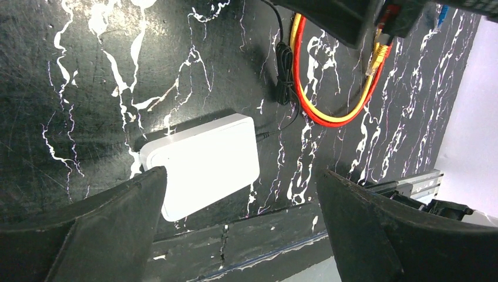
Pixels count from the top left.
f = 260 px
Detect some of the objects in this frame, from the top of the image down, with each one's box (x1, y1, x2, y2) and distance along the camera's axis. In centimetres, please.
black coiled cable: [256, 0, 301, 142]; 25.6 cm
white rectangular box: [140, 114, 260, 221]; 22.3 cm

